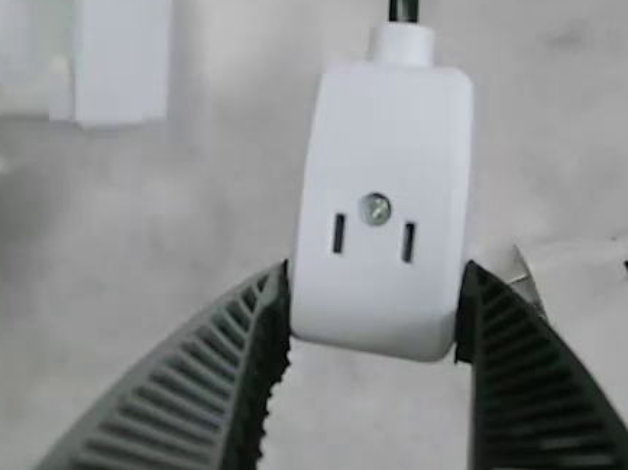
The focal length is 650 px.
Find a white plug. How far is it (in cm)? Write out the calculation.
Location: (376, 263)
Edge pixels: (367, 350), (409, 25)
Span in the image = √((409 − 367)² + (350 − 25)²) = 328 px
True span ≈ 5.5 cm
Distance from the camera = focal length × true span / span in the image = 650 × 5.5 / 328 = 10.9 cm
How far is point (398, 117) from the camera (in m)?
0.107
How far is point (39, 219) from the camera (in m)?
0.179
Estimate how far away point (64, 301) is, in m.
0.188
